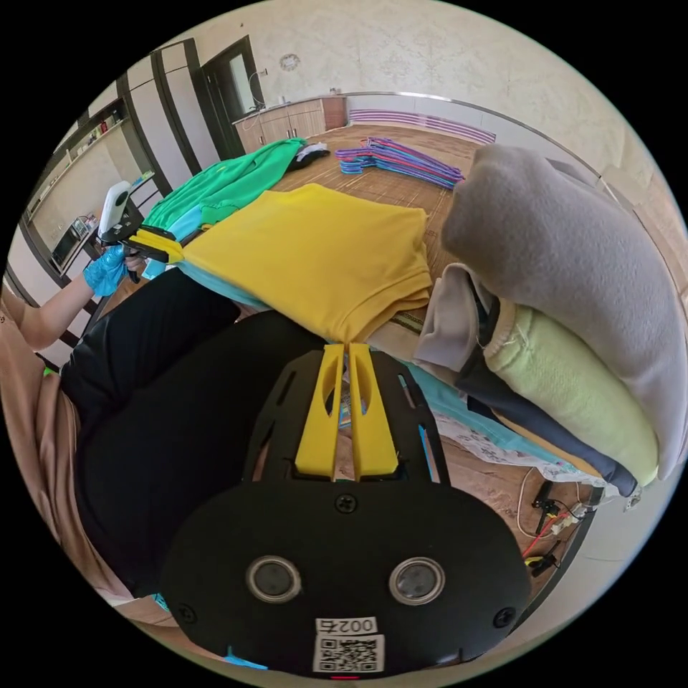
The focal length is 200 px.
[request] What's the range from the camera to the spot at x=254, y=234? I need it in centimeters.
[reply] 27.2
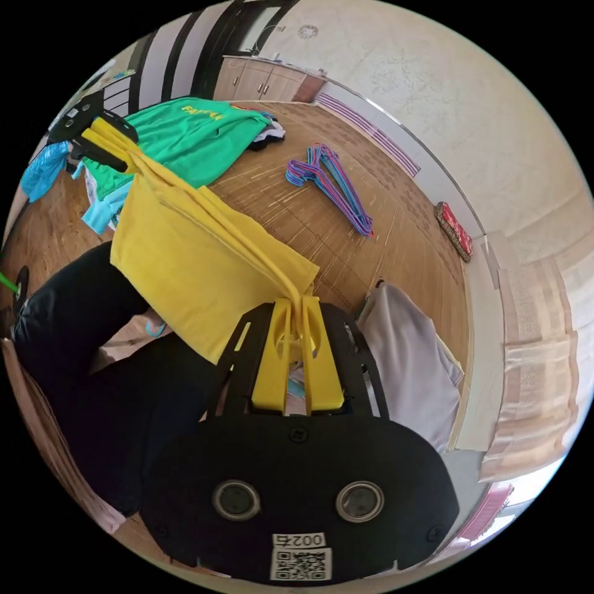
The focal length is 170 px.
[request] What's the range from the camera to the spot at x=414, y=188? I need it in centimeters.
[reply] 111.3
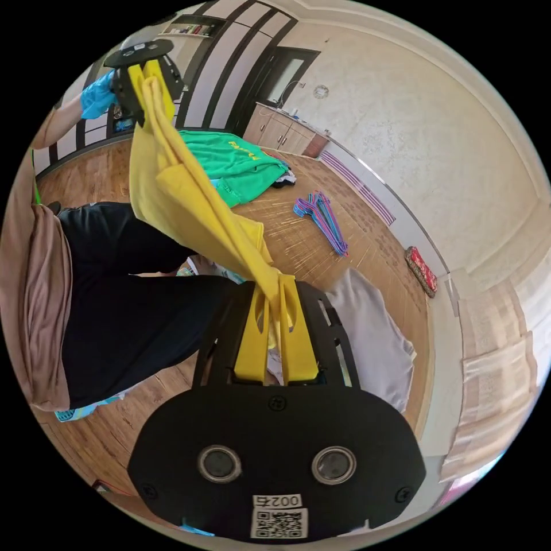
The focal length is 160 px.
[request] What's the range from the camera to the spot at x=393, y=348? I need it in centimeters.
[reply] 28.7
